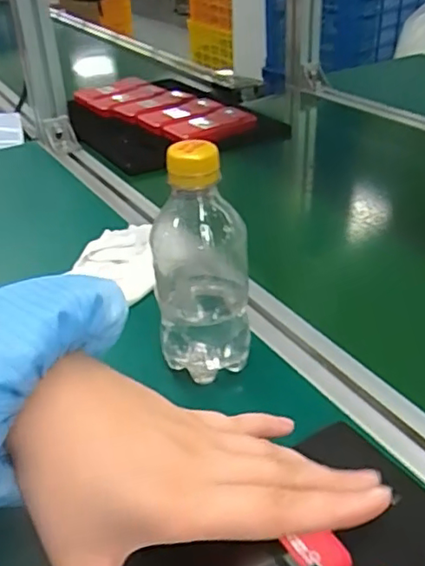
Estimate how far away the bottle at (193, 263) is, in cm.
39.1
